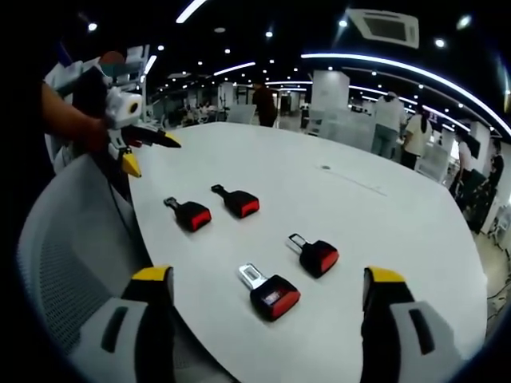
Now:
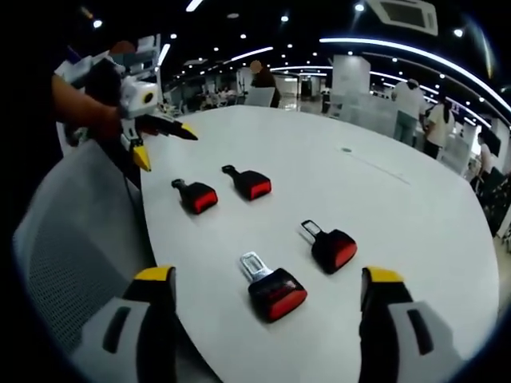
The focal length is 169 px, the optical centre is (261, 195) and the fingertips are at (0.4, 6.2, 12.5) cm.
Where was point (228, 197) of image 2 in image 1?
[220, 215]
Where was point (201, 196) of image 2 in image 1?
[196, 215]
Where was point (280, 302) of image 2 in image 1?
[279, 303]
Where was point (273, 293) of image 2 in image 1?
[273, 296]
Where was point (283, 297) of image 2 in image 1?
[281, 298]
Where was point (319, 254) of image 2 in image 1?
[306, 262]
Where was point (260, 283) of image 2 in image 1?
[260, 288]
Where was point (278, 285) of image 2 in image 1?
[275, 288]
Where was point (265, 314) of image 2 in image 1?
[266, 314]
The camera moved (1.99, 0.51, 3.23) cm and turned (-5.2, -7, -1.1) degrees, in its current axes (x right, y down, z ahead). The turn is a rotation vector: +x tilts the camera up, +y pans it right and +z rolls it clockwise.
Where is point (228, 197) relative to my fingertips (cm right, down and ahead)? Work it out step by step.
Same point in image 1: (220, 215)
Lens distortion: small
With the camera's turn undone = (220, 215) rotated by (5.2, 7, 1.1) degrees = (241, 199)
Parallax in x = 241 - 228 = 13 px
Pixels from centre = 241 - 261 = -20 px
Depth = (focal length × move right - pixels from centre × move ahead) / parallax = (169 × 1.99 - (-20) × 3.23) / 13 = (336.31 - (-64.6)) / 13 = 400.91 / 13 = 30.8 cm
Right of the camera = (x - centre x) × depth / focal length = (228 - 261) × 30.8 / 169 = -6.0 cm
Down from the camera = (y - centre y) × depth / focal length = (197 - 195) × 30.8 / 169 = 0.4 cm
From the fingertips = (right, down, depth) - fingertips = (-6.0, 0.4, 30.8) - (0.4, 6.2, 12.5) = (-6.4, -5.8, 18.3) cm
Between the fingers? no
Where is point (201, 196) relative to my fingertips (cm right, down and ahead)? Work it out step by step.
Same point in image 1: (196, 215)
Lens distortion: too large to triangulate
Depth ≈ 27.1 cm
Right of the camera ≈ -10.0 cm
Down from the camera ≈ 0.2 cm
From the fingertips = (right, down, depth) - fingertips = (-10.0, 0.2, 27.1) - (0.4, 6.2, 12.5) = (-10.4, -6.0, 14.6) cm
Between the fingers? no
